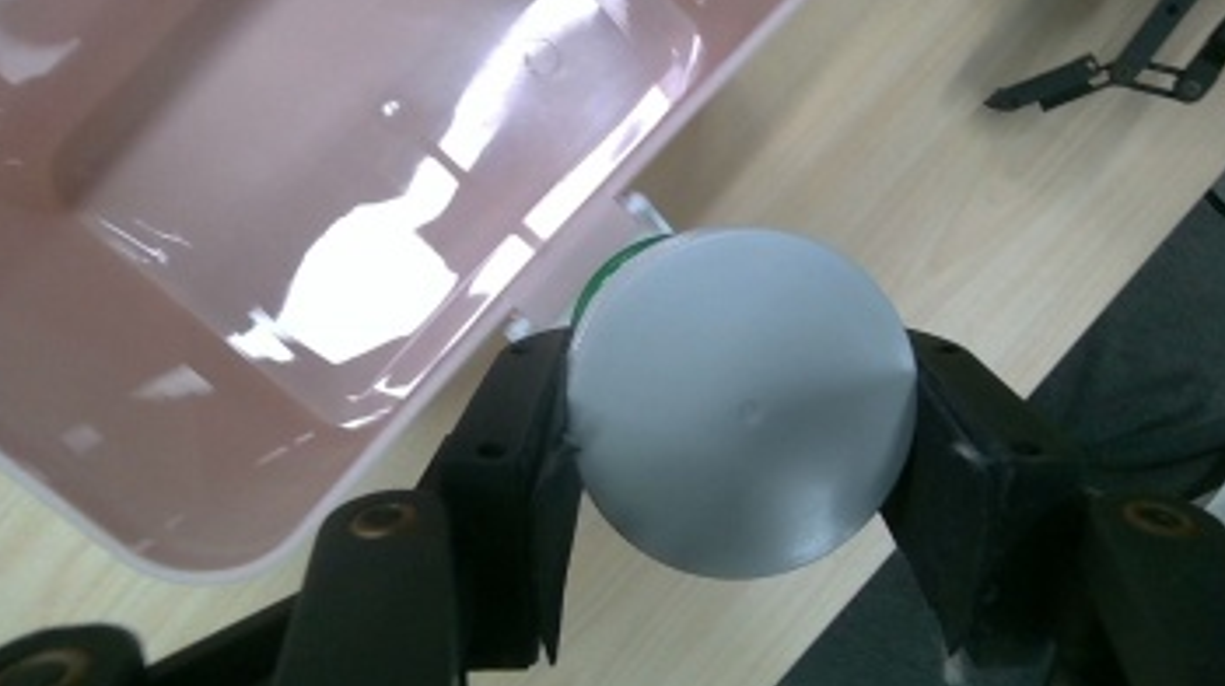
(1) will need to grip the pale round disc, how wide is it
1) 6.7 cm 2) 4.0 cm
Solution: 2
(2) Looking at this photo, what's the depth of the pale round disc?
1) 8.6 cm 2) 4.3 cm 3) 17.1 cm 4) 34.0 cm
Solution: 1
